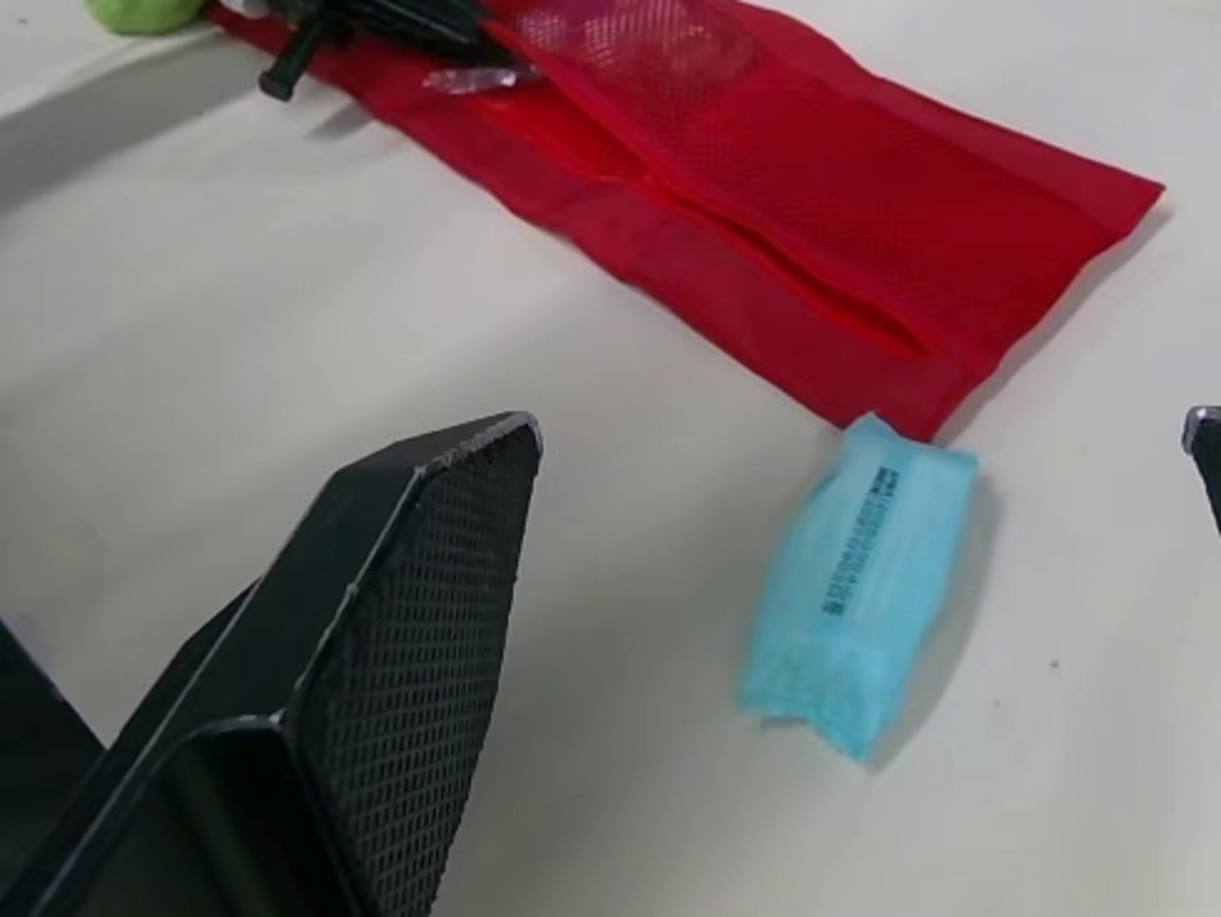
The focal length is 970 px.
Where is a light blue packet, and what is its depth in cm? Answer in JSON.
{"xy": [860, 571], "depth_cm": 25.6}
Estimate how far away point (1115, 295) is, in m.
0.361
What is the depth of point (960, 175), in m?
0.395
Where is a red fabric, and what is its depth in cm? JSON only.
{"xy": [865, 240], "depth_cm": 36.5}
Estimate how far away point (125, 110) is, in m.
0.430
